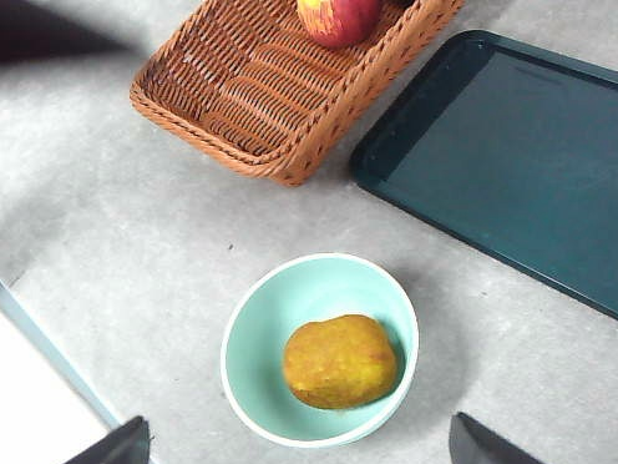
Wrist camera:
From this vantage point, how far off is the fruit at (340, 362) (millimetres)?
Maybe 328 mm.
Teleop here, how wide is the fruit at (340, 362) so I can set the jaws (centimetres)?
6.6 cm wide.
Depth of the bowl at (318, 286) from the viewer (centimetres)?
37.8 cm or so.
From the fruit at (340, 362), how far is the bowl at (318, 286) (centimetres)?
roughly 6.8 cm
